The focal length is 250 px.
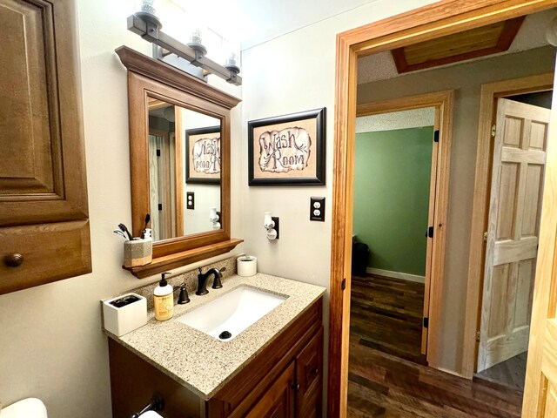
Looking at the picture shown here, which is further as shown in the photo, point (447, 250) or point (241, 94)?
point (447, 250)

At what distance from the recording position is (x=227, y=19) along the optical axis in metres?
1.31

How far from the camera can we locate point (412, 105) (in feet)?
6.60

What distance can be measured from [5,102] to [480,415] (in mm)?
2687

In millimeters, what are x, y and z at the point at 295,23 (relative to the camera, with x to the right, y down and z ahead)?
(91, -998, 1327)

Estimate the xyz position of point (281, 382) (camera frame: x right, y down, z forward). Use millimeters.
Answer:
(12, 710, 1011)

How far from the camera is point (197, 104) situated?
128cm

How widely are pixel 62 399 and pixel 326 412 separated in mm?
1261

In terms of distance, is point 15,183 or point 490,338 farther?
point 490,338

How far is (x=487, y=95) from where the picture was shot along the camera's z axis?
1759 mm

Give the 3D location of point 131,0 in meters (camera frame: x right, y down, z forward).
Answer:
(-0.59, -0.84, 1.00)

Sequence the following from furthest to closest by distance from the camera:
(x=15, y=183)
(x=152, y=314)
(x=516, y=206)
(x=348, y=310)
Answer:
1. (x=516, y=206)
2. (x=348, y=310)
3. (x=152, y=314)
4. (x=15, y=183)

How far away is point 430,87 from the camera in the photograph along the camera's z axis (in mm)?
1938

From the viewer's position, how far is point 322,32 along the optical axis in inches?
50.7

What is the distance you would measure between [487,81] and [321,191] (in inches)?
61.4

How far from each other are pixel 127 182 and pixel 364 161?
12.7 ft

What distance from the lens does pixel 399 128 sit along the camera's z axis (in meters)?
3.84

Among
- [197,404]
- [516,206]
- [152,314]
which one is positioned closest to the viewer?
[197,404]

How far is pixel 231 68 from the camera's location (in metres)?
1.33

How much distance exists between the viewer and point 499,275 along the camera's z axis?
195 centimetres

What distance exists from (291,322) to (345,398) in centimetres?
81

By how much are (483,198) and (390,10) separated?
56.7 inches

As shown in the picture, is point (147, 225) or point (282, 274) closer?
point (147, 225)
